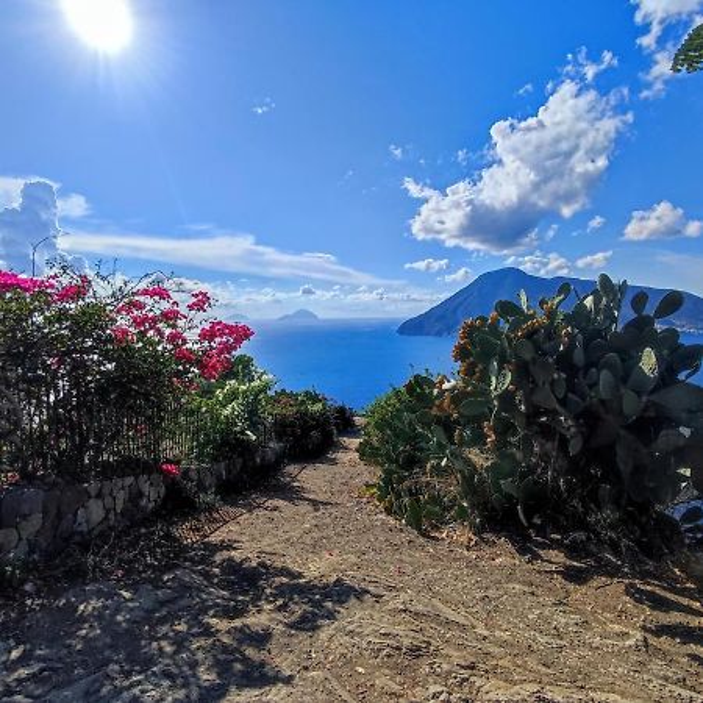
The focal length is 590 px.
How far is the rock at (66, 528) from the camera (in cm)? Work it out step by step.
Endpoints: (70, 514), (62, 539)
Actual size: about 22.2 cm
Size in the image = sqrt((70 - 62)^2 + (539 - 514)^2) = 26 px
Depth = focal length * actual size / size in the image = 590 * 22.2 / 26 = 503.8 cm
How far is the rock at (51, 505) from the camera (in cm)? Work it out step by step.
Endpoints: (54, 488), (50, 521)
Actual size: about 27.5 cm
Size in the image = sqrt((54 - 50)^2 + (521 - 488)^2) = 33 px
Depth = focal length * actual size / size in the image = 590 * 27.5 / 33 = 491.7 cm
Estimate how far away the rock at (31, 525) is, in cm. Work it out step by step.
Endpoints: (18, 531), (42, 514)
Actual size: about 23.1 cm
Size in the image = sqrt((42 - 18)^2 + (531 - 514)^2) = 29 px
Depth = focal length * actual size / size in the image = 590 * 23.1 / 29 = 470.0 cm
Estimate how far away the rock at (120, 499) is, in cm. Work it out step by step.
Endpoints: (119, 490), (119, 513)
Actual size: about 22.1 cm
Size in the image = 513 - 490 = 23 px
Depth = focal length * actual size / size in the image = 590 * 22.1 / 23 = 566.9 cm
